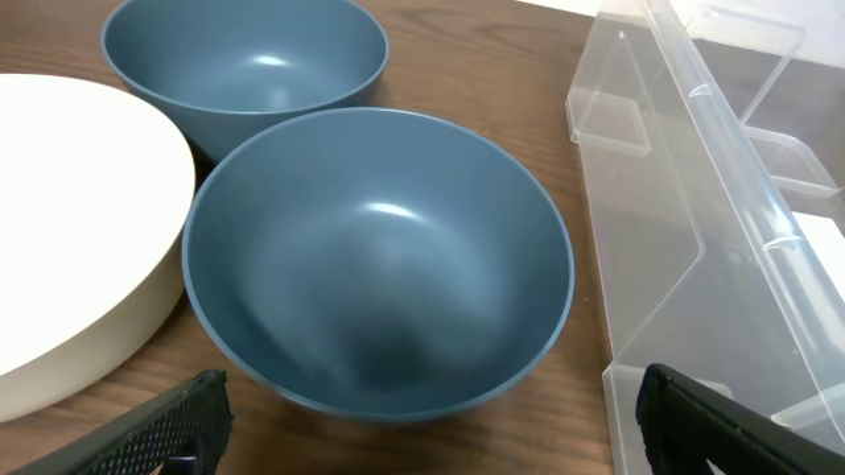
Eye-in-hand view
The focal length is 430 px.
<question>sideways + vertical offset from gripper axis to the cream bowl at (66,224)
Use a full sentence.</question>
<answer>The in-plane displacement from the gripper axis to the cream bowl at (66,224) amounts to 19.8 centimeters to the left and 2.4 centimeters down.</answer>
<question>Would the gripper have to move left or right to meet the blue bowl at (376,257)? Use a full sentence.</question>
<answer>With the gripper as reference, the blue bowl at (376,257) sits to the left.</answer>
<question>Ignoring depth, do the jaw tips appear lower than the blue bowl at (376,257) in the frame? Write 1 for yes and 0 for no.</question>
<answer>1.</answer>
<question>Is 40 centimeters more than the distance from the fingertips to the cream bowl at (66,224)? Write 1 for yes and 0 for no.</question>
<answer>1</answer>
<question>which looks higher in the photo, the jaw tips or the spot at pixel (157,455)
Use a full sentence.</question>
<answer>In the photo, the jaw tips appear higher than the spot at pixel (157,455).</answer>
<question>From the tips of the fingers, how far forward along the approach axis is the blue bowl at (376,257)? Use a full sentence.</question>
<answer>The forward offset of the blue bowl at (376,257) from the gripper's fingertips along the approach axis is 15.2 centimeters.</answer>
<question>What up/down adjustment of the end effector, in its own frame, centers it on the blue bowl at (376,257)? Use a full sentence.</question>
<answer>The TCP, moving up or down in the gripper frame to center on the blue bowl at (376,257), needs to go 5.0 centimeters down.</answer>
